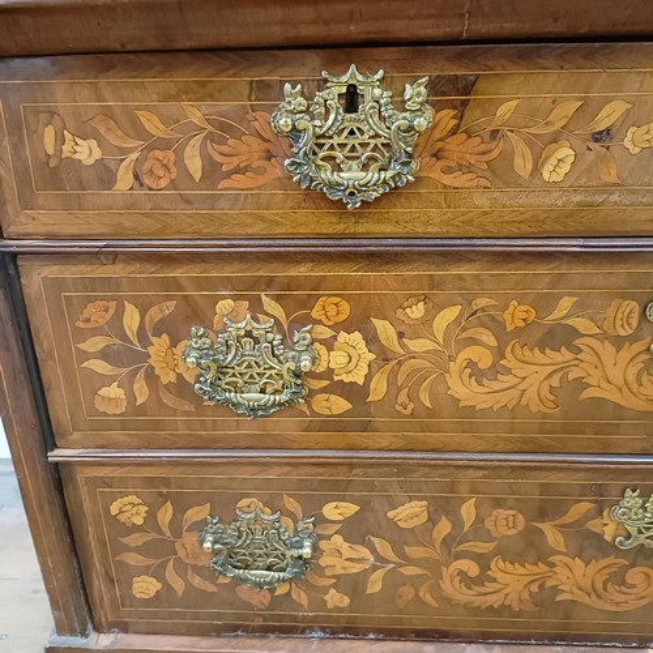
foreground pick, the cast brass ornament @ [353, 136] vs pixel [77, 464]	the cast brass ornament @ [353, 136]
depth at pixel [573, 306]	93.3 cm
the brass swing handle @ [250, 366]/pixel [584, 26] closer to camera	pixel [584, 26]
